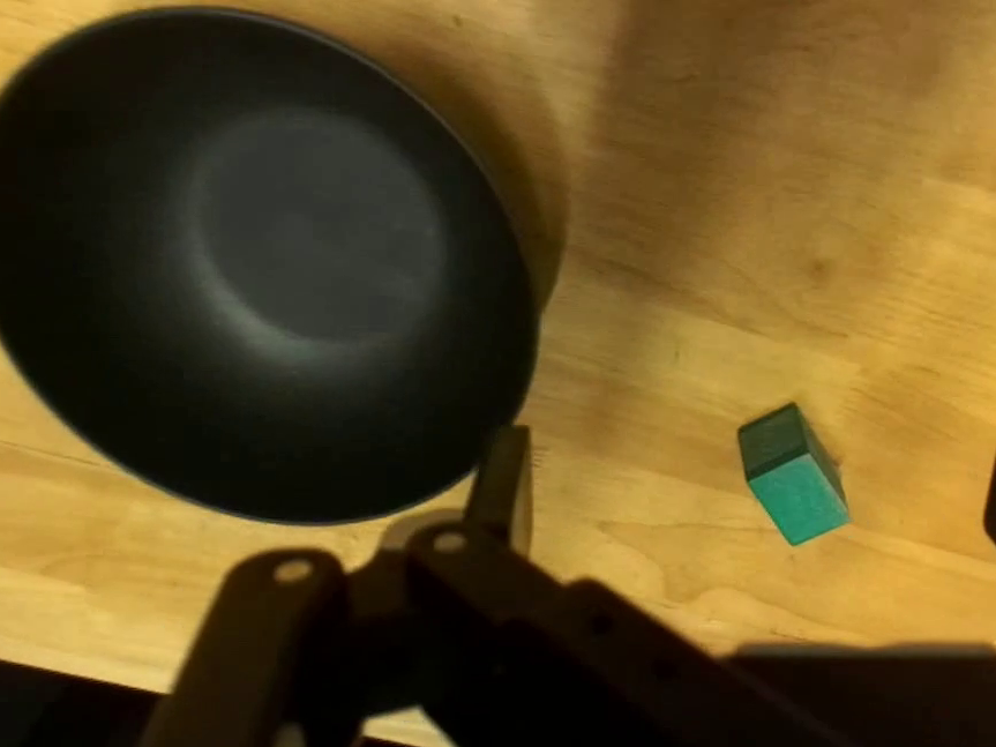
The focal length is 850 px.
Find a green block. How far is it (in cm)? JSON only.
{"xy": [796, 479], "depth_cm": 31.5}
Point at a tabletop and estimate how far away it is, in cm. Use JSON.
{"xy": [967, 288], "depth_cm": 31.4}
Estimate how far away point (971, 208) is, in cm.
30.0
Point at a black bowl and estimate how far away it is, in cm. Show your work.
Position in the image: (321, 232)
Edges: (104, 454), (392, 77)
Span in the image = √((392 − 104)² + (454 − 77)²) = 474 px
Real span ≈ 16.0 cm
Distance from the camera = focal length × real span / span in the image = 850 × 16.0 / 474 = 28.7 cm
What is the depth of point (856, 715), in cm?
8.4
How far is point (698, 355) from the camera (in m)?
0.33
